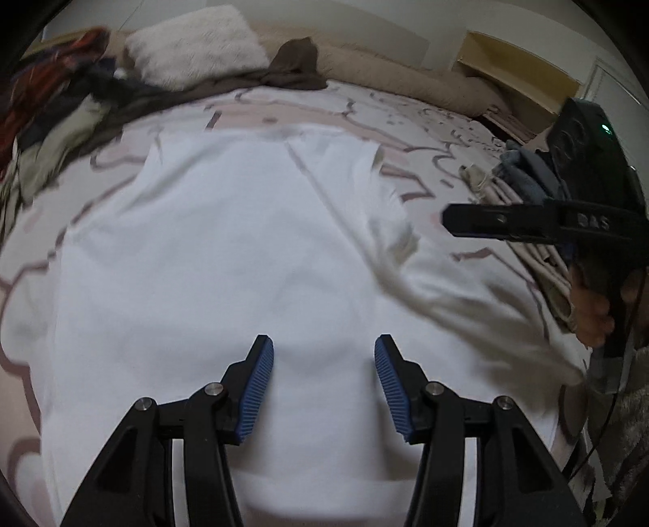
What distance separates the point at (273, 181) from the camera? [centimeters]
22.8
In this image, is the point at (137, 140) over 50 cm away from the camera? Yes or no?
No.
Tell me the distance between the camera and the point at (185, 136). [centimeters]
26.4
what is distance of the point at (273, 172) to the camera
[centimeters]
23.8
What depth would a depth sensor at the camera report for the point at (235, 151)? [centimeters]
25.4
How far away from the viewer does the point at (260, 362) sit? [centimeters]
9.9
